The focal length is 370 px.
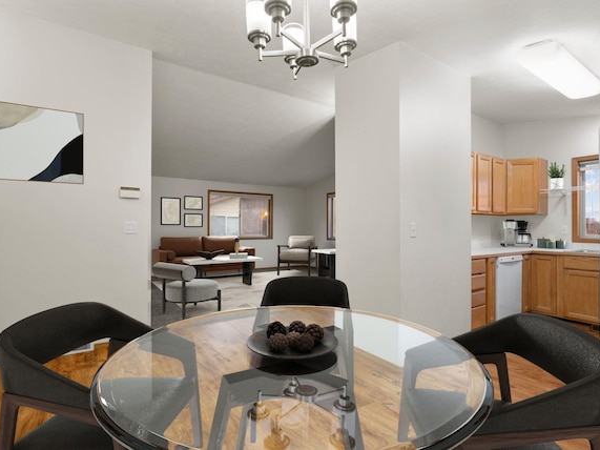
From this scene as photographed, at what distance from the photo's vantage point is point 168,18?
9.27 ft

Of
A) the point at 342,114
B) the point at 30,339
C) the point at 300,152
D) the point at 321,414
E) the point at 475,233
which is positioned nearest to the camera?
the point at 321,414

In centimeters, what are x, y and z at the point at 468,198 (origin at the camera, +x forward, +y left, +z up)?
(372, -169, 27)

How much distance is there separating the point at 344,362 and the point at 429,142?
2651mm

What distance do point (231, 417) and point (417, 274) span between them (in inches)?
104

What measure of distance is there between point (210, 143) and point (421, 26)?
14.1 ft

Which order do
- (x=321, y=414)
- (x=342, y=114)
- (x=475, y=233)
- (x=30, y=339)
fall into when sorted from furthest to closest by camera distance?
1. (x=475, y=233)
2. (x=342, y=114)
3. (x=30, y=339)
4. (x=321, y=414)

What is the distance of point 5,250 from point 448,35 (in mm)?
3867

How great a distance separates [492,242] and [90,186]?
16.4 feet

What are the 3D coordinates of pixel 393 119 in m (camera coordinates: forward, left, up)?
(3.12, -0.79, 0.89)

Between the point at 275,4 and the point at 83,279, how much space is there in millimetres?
2713

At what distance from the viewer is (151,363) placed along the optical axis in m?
1.16

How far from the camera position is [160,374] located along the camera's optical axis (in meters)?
1.08

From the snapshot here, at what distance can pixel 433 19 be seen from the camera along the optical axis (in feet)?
9.06

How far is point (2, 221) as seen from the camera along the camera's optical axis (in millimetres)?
2797

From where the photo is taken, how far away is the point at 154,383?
40.6 inches

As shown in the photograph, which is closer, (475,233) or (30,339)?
(30,339)

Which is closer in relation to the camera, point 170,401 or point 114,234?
point 170,401

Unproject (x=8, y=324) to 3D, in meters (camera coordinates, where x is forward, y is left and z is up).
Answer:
(2.80, 2.22, -0.76)

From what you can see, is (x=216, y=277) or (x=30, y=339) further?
(x=216, y=277)

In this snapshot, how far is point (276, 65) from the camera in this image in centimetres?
379

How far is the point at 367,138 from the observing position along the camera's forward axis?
3362mm

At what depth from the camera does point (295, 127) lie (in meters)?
6.12
